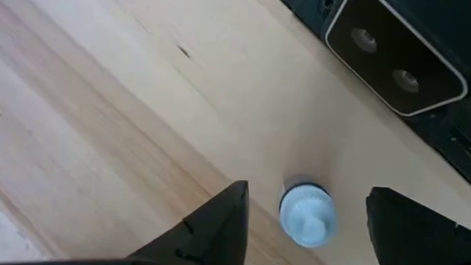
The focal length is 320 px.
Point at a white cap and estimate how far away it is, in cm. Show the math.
Location: (307, 208)
Endpoints: (301, 184), (313, 247)
Span in pixels = sqrt((313 - 301)**2 + (247 - 184)**2) = 64 px
Actual span ~ 2.2 cm
Depth = focal length * actual span / span in pixels = 320 * 2.2 / 64 = 11.0 cm
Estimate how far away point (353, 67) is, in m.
0.12
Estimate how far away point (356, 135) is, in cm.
13.2
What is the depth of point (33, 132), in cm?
12.9
